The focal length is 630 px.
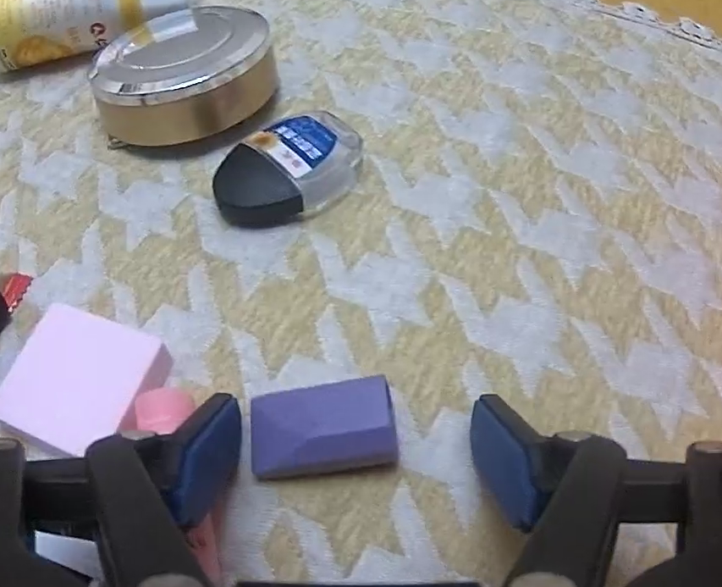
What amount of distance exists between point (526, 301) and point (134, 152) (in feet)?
0.515

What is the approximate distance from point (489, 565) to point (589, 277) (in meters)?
0.101

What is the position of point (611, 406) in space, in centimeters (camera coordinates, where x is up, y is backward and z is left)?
(-3.4, -17.3, -7.3)

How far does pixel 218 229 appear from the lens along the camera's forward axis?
210 millimetres

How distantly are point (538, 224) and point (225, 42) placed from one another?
13.6cm

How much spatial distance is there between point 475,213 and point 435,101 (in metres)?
0.064

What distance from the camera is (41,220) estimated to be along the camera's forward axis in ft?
0.693

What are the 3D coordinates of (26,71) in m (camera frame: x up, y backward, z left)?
(0.109, -0.270, 0.168)

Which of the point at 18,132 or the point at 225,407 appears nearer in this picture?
the point at 225,407

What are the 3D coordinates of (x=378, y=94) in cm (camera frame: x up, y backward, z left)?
(8.3, -25.4, -0.7)

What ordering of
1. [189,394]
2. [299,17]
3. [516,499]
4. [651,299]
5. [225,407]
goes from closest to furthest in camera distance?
[516,499]
[225,407]
[189,394]
[651,299]
[299,17]

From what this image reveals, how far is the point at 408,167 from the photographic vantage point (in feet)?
0.750

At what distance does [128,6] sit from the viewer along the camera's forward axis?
25.0 cm

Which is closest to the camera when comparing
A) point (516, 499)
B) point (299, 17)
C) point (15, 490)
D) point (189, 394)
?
point (15, 490)

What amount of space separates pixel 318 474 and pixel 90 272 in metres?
0.103

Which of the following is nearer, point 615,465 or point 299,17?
point 615,465

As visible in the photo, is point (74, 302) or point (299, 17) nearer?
point (74, 302)

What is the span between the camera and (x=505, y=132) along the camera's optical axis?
0.792 feet

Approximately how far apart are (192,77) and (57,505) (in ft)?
0.559

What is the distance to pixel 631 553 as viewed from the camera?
142 mm

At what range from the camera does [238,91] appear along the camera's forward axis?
22.3 centimetres

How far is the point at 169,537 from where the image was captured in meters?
0.068

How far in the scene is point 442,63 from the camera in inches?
10.57
